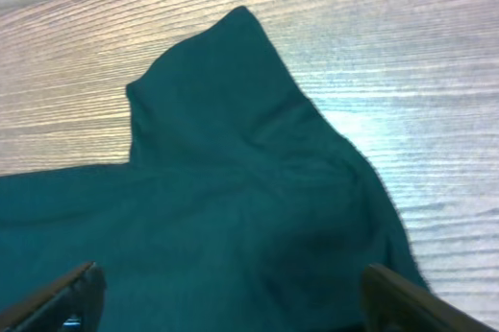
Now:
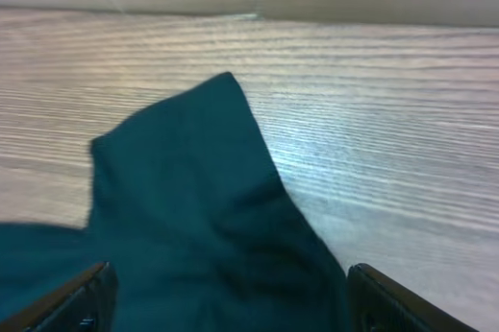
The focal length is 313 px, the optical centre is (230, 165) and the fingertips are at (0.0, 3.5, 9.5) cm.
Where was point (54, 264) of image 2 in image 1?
[106, 199]
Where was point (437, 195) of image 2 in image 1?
[427, 71]
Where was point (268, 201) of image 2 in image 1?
[291, 111]
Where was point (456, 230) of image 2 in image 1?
[451, 99]
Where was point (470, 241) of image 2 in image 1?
[467, 106]
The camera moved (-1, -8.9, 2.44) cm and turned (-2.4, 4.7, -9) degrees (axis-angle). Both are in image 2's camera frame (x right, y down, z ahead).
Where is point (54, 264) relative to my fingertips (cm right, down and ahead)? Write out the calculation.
Match in image 1: (106, 199)
Lens distortion: small
Without the rotation = (106, 199) rotated by (2.4, -4.7, 9) degrees = (73, 164)
Parallax in y = 164 - 264 = -100 px
Pixels from centre = 164 - 165 = -1 px
Depth = (focal length × move down - pixels from centre × move ahead) / parallax = (313 × (-8.9) - (-1) × 2.44) / (-100) = (-2785.7 - (-2.44)) / (-100) = -2783.26 / (-100) = 27.8 cm
Right of the camera ≈ -15.8 cm
Down from the camera ≈ 8.9 cm
From the fingertips = (right, down, depth) - fingertips = (-15.8, 8.9, 27.8) - (0.0, 3.5, 9.5) = (-15.8, 5.4, 18.3) cm
Would closing now pinch that exact spot? no
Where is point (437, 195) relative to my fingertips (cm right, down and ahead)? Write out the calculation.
Match in image 1: (427, 71)
Lens distortion: small
Without the rotation = (427, 71) rotated by (2.4, -4.7, 9) degrees = (407, 91)
Parallax in y = 91 - 195 = -104 px
Pixels from centre = 91 - 165 = -74 px
Depth = (focal length × move down - pixels from centre × move ahead) / parallax = (313 × (-8.9) - (-74) × 2.44) / (-104) = (-2785.7 - (-180.56)) / (-104) = -2605.14 / (-104) = 25.0 cm
Right of the camera ≈ 16.7 cm
Down from the camera ≈ 2.4 cm
From the fingertips = (right, down, depth) - fingertips = (16.7, 2.4, 25.0) - (0.0, 3.5, 9.5) = (16.7, -1.1, 15.5) cm
Would closing now pinch that exact spot? no
